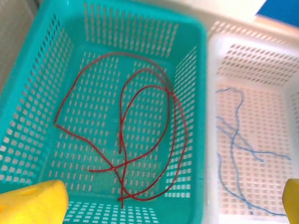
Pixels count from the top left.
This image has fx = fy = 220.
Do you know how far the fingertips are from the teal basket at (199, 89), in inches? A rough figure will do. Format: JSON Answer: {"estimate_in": 10}
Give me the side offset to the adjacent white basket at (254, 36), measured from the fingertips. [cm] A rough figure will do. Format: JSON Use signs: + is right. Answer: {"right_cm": 16}
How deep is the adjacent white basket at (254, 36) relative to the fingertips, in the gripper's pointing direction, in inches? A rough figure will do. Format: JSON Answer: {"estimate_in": 15}
